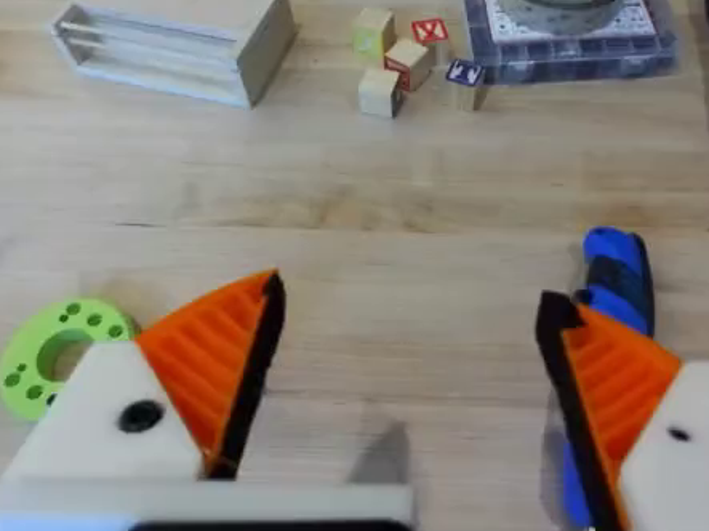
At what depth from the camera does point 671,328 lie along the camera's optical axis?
401 mm

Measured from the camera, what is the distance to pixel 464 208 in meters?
0.466

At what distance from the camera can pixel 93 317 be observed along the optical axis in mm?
426

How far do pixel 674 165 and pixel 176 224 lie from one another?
41.2 centimetres

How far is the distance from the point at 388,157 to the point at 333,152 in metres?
0.047

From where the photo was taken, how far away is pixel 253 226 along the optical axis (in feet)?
1.558

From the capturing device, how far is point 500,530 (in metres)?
0.349

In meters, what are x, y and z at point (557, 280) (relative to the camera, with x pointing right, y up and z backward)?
(0.152, -0.011, -0.426)

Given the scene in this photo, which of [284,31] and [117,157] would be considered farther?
[284,31]

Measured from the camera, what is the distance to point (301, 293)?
44.1 cm

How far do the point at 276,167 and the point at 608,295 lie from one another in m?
0.286

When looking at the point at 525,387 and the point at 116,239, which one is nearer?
the point at 525,387

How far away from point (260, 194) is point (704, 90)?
40.8 cm

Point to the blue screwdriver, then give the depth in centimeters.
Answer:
[613, 279], 38.4 centimeters

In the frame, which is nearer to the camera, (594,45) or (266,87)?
(594,45)

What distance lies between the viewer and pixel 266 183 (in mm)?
495

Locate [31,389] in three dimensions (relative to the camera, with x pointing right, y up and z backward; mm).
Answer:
(-211, -81, -403)

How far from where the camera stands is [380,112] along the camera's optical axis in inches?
20.38
